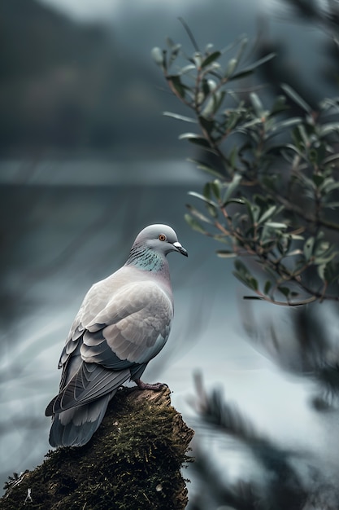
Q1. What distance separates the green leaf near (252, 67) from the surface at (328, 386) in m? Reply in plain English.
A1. ~0.36 m

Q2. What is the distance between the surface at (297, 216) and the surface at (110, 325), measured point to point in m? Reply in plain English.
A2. Approximately 0.29 m.

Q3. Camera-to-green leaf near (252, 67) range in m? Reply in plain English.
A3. Its depth is about 1.26 m.

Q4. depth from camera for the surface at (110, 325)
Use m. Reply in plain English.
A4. Around 1.15 m.

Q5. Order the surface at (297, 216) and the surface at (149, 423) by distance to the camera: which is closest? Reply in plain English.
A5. The surface at (149, 423), by the look of it.

